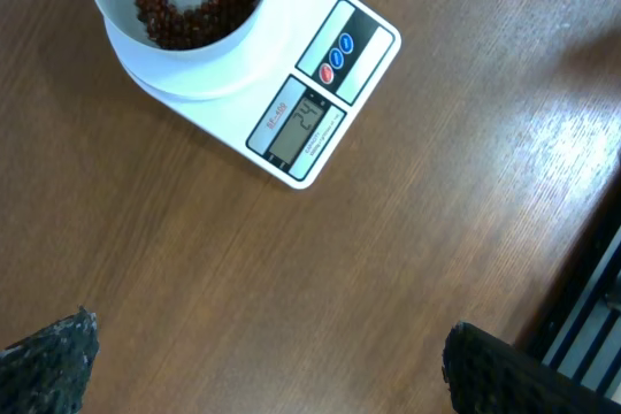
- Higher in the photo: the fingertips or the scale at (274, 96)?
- the scale at (274, 96)
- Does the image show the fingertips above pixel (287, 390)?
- yes
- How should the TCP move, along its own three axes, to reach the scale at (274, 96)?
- 0.2 cm to the left, 2.2 cm up, 23.2 cm forward
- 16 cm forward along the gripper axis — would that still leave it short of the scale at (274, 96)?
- yes
